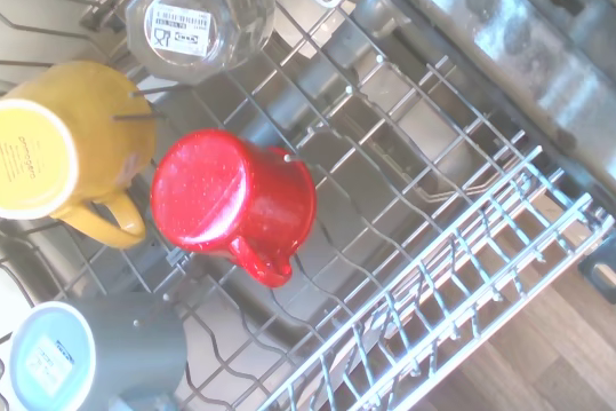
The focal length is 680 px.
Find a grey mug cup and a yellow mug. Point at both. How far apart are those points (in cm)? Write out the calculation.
Grey mug cup: at (89, 355), depth ≈ 43.0 cm
Yellow mug: at (37, 148), depth ≈ 42.6 cm
Difference across the image ≈ 13.3 cm
Depth difference = 43.0 - 42.6 = 0.4 cm
Straight-line distance = √(difference across the image² + depth difference²) = √(13.3² + 0.4²) = 13.3 cm
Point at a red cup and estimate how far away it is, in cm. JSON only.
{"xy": [231, 200], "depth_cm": 42.2}
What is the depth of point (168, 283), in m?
0.546
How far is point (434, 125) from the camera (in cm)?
51.5
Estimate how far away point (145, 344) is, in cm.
47.1
